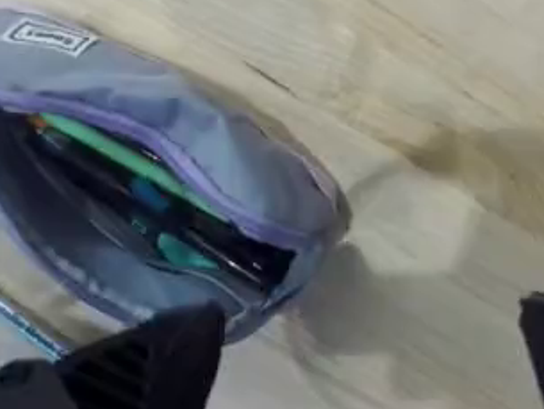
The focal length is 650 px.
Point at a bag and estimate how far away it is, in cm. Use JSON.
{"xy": [25, 72], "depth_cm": 29.7}
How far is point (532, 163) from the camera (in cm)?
36.3
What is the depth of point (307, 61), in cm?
36.4
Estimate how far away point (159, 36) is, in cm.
36.8
